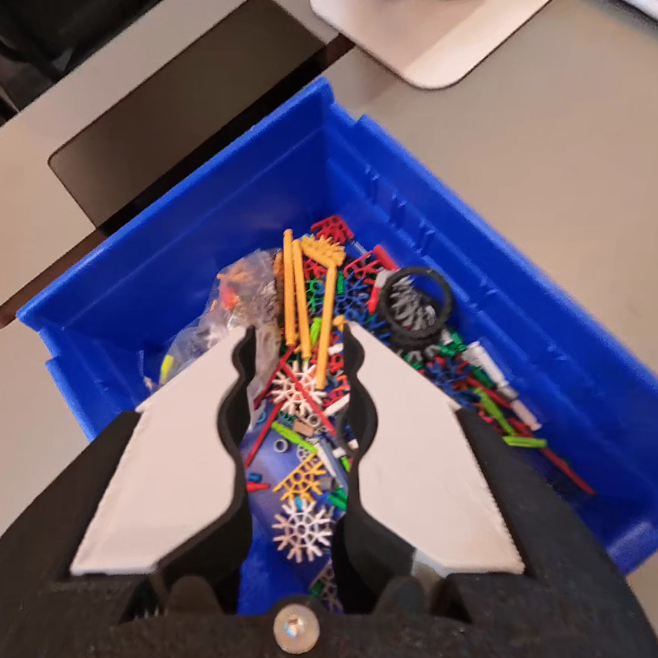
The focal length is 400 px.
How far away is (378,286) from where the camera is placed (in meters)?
0.277

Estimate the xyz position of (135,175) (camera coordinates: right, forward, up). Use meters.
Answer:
(-0.170, 0.354, 0.128)

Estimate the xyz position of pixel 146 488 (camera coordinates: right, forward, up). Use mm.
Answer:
(-34, 70, -30)

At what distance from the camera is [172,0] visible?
41.3cm

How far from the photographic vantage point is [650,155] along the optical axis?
1.052 ft

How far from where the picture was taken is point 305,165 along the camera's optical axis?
0.271 meters

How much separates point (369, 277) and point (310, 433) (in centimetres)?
11.7

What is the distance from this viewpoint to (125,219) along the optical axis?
1.159 feet

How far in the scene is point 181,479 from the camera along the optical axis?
72 millimetres

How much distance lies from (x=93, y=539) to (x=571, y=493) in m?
0.274

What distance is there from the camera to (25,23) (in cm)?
101.2

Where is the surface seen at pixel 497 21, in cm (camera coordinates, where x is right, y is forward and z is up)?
(13.2, 36.6, 24.3)

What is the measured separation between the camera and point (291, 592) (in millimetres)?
225

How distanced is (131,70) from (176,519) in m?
0.452

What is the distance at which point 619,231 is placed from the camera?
30.4 centimetres
